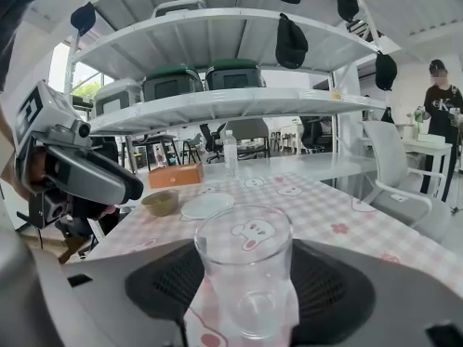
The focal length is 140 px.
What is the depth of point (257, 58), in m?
0.90
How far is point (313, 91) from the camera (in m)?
0.57
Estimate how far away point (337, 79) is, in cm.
110.4
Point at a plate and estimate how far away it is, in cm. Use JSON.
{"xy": [204, 206], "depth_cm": 40.0}
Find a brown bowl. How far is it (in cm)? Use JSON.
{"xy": [163, 203], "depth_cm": 33.5}
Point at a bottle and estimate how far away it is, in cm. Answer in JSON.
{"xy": [231, 153], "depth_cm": 63.9}
